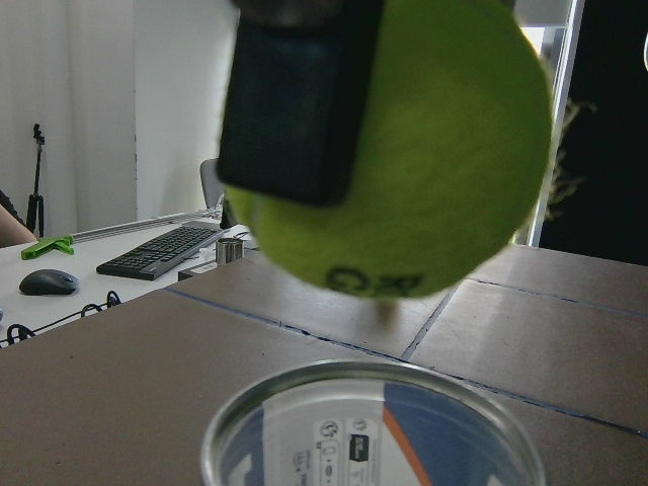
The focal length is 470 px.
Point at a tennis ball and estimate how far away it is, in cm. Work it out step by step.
Location: (453, 149)
Endpoints: (310, 281), (522, 33)
Span in pixels = sqrt((522 - 310)^2 + (281 - 33)^2) = 326 px
Real span ≈ 7.5 cm
Distance from the camera = focal length * real span / span in pixels = 470 * 7.5 / 326 = 10.8 cm
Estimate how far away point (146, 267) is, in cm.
108.2
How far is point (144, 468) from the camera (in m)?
0.378
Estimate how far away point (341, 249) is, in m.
0.116
